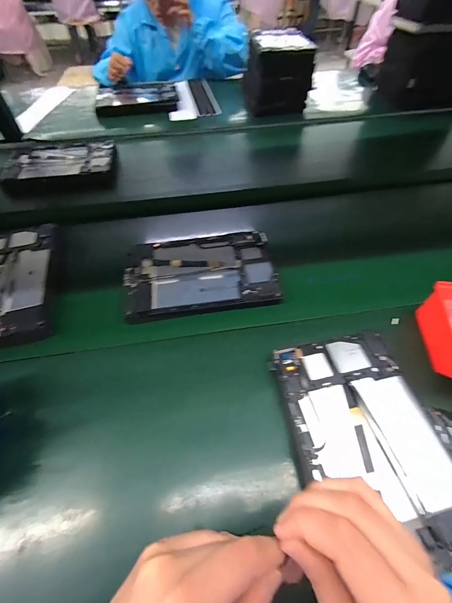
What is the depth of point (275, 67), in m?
0.776
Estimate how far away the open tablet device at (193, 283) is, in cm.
46.9
